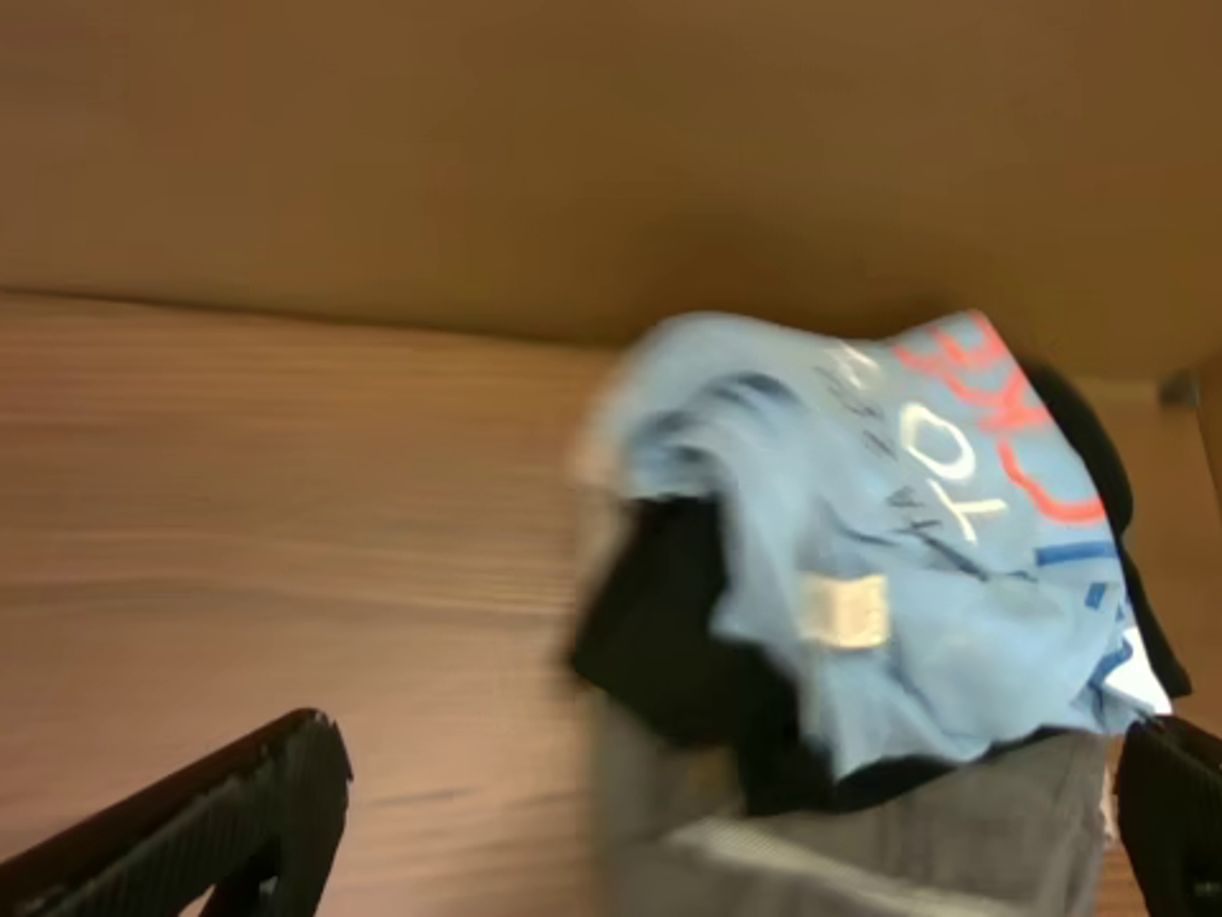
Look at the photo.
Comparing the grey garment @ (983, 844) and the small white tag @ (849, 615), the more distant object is the grey garment.
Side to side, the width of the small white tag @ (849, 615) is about three centimetres.
